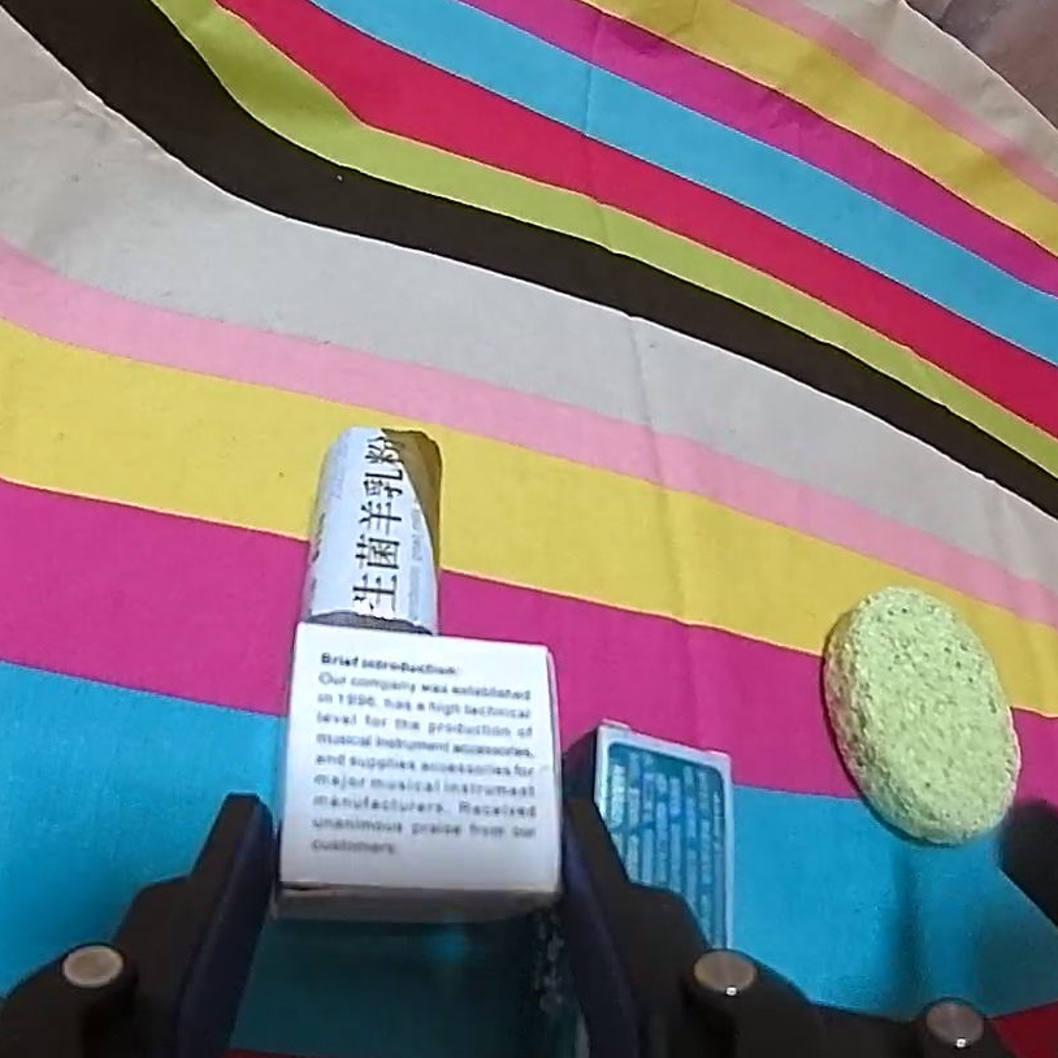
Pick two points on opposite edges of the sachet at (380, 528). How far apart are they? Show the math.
Real size ≈ 2.3 cm
Edge pixels: (314, 523), (437, 534)
Size in pixels = √((437 − 314)² + (534 − 523)²) = 123 px
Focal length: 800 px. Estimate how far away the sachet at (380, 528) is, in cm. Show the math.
Depth = focal length × real size ÷ size in pixels = 800 × 2.3 ÷ 123 = 15.0 cm
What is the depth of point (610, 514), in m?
0.205
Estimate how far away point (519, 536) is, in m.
0.192
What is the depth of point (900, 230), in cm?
38.3
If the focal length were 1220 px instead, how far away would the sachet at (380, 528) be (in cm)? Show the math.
Depth = focal length × real size ÷ size in pixels = 1220 × 2.3 ÷ 123 = 22.8 cm
